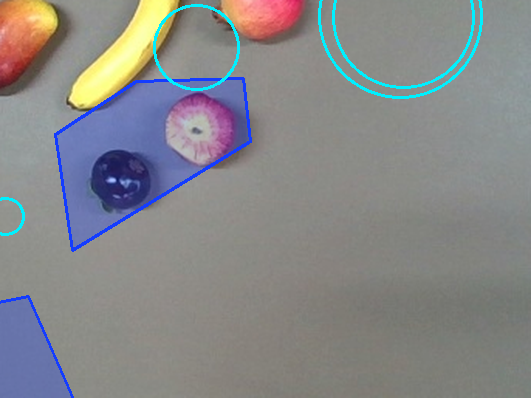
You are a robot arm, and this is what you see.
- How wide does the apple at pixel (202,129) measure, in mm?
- ~70 mm.
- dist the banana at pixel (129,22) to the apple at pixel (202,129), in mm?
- ~153 mm.
